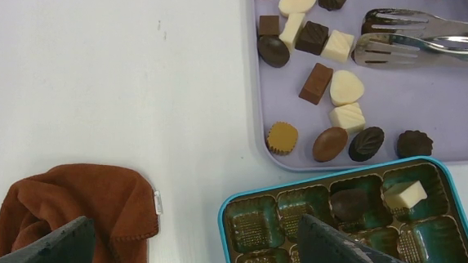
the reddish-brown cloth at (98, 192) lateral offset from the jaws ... Left: 3.8 inches
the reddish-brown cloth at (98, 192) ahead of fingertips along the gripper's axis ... 5.2 inches
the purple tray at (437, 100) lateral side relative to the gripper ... Right
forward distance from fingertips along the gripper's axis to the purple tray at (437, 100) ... 7.5 inches
